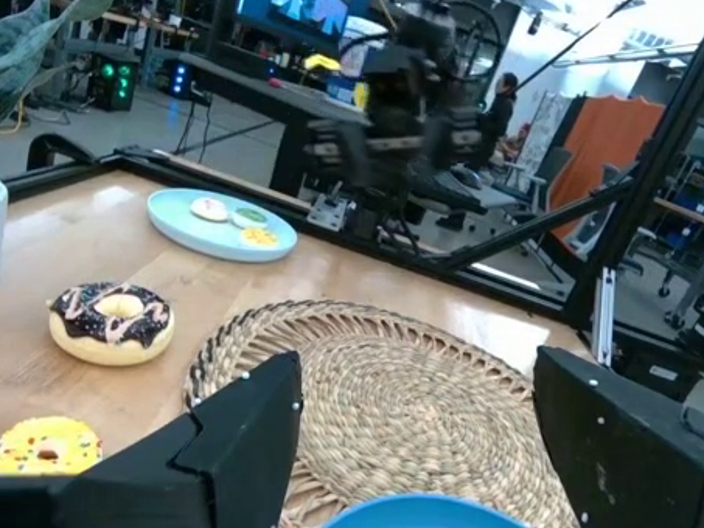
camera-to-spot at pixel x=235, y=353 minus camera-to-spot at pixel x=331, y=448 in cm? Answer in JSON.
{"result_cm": 6.2}
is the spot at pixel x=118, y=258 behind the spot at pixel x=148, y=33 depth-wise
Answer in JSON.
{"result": false}
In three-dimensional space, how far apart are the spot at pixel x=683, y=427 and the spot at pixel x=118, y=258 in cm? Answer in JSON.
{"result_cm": 51.3}
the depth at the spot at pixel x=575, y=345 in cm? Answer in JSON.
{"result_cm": 70.8}
